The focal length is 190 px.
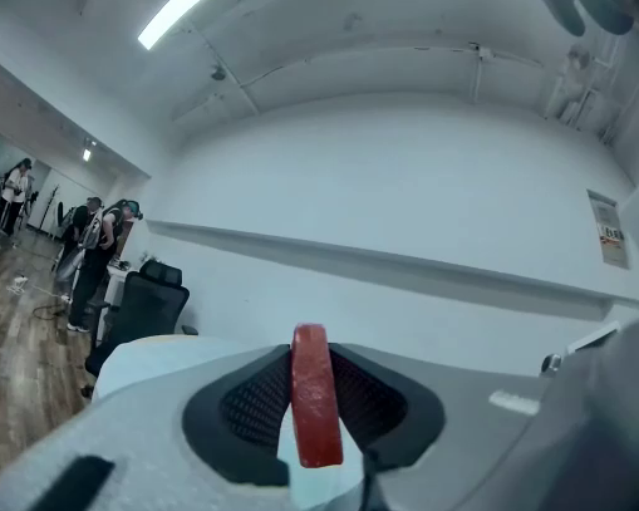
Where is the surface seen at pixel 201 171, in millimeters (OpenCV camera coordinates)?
(-1407, -1031, 1922)

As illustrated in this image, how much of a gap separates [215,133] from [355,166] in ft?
7.43

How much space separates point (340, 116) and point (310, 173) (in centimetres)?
72.9

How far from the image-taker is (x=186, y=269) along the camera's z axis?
1.68 meters

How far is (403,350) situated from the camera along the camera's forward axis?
971mm

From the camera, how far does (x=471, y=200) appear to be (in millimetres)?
973

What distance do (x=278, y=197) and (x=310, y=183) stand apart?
269 millimetres

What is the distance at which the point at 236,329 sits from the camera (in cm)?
129.5

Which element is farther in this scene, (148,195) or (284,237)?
(148,195)

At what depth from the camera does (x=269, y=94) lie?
1718 millimetres

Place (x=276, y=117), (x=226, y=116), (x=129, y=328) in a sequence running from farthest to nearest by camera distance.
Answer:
(x=226, y=116) → (x=276, y=117) → (x=129, y=328)

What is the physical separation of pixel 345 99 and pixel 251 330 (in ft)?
7.46

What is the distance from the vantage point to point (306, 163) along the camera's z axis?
141.9cm

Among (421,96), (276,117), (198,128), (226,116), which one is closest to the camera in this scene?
(421,96)

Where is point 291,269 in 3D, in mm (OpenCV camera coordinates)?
(-196, 99, 1337)

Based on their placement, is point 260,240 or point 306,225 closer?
point 306,225

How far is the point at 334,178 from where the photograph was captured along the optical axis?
1.29 m

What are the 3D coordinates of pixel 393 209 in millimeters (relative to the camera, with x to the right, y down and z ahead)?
(446, -277, 1096)

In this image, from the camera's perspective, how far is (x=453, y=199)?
3.305 ft

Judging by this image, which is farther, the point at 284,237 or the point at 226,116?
the point at 226,116

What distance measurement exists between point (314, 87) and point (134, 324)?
2.67m

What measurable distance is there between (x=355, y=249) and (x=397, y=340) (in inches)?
22.89

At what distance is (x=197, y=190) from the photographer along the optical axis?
5.919ft
